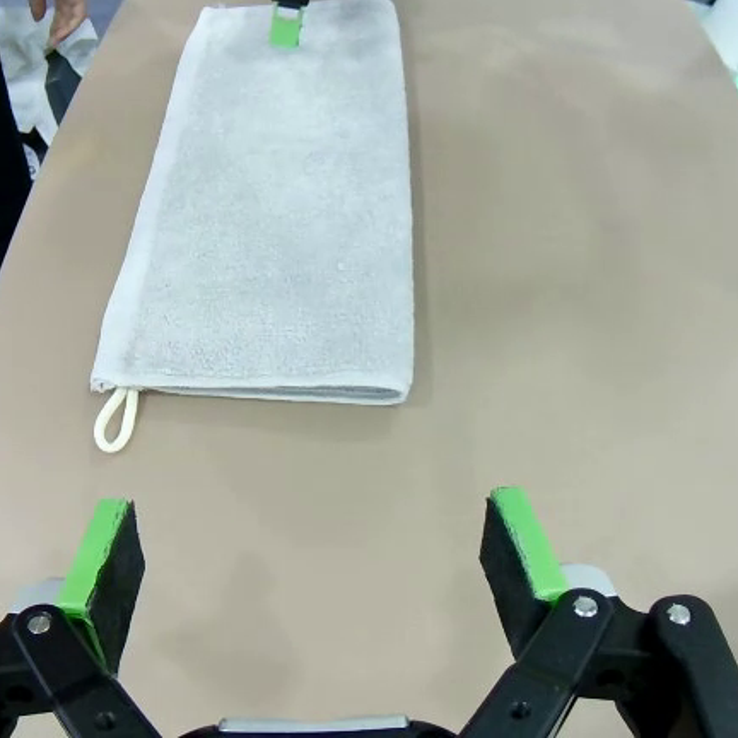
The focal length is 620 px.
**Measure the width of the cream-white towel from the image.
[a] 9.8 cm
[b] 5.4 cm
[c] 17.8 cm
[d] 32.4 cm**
c

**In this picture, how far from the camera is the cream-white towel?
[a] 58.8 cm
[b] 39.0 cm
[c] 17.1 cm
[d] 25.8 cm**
b

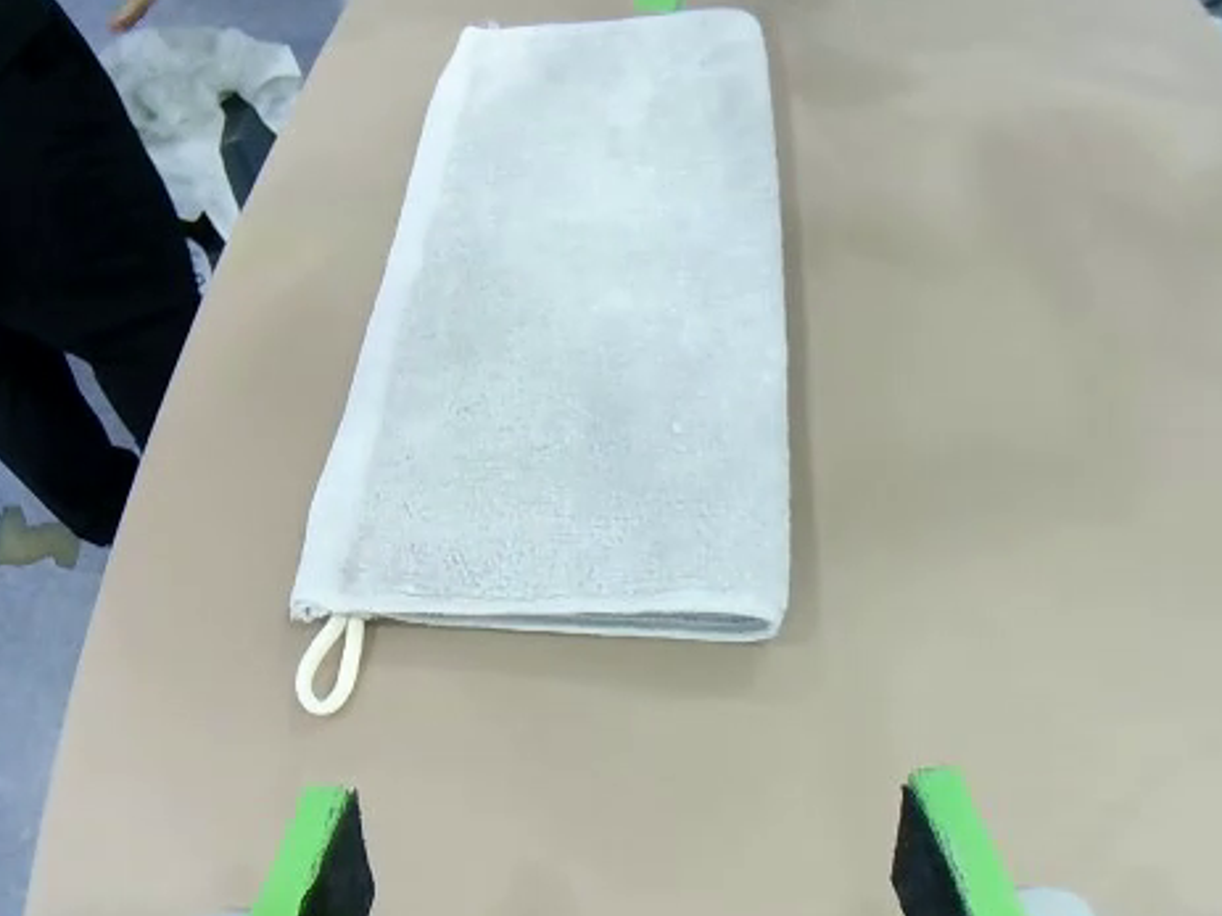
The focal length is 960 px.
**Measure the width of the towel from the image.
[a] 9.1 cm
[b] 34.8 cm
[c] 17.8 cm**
c

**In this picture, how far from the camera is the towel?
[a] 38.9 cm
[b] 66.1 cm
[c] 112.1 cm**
a

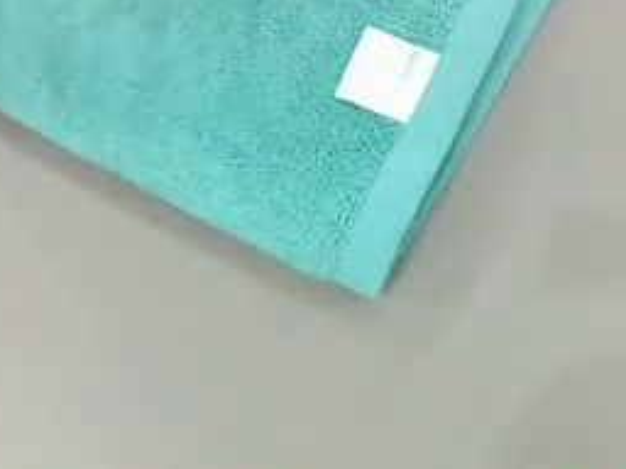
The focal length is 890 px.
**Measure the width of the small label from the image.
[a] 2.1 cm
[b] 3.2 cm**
b

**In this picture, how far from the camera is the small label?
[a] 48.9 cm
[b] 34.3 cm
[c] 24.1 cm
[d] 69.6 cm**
b

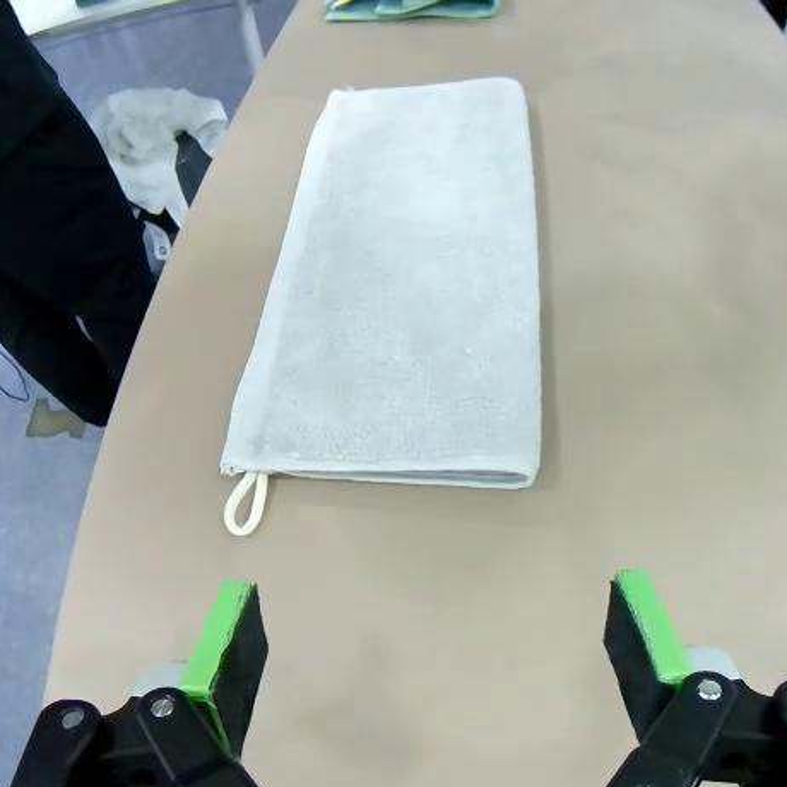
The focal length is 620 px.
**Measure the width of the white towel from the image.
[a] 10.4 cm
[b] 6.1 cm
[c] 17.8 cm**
c

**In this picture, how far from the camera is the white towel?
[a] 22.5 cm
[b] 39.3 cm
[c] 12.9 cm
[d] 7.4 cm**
b

